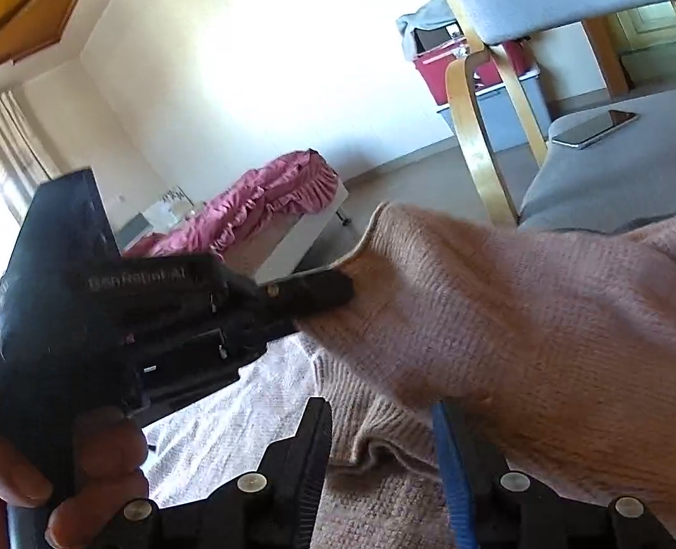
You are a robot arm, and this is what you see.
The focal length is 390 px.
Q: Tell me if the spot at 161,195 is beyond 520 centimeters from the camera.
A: No.
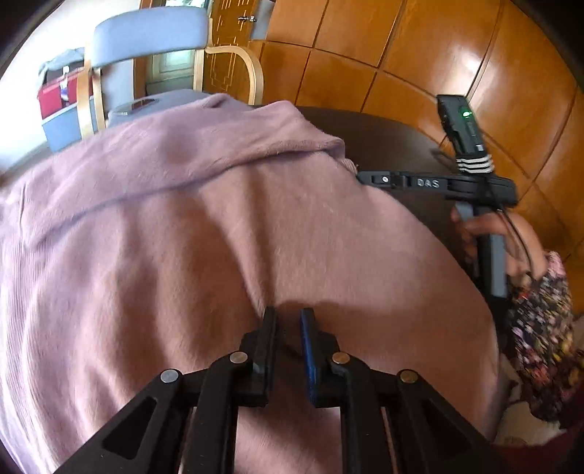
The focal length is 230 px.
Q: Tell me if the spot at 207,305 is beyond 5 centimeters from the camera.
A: Yes.
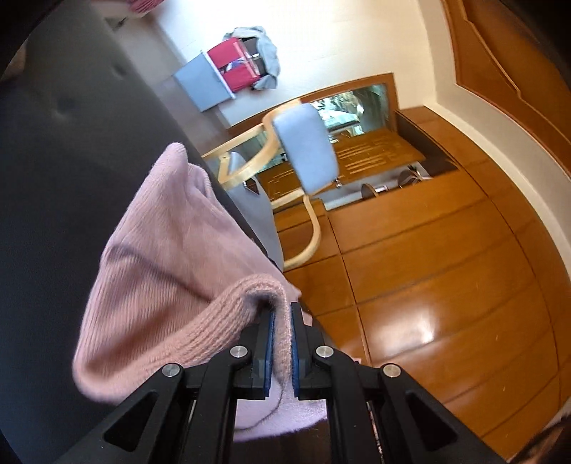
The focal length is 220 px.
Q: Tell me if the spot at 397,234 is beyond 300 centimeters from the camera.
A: No.
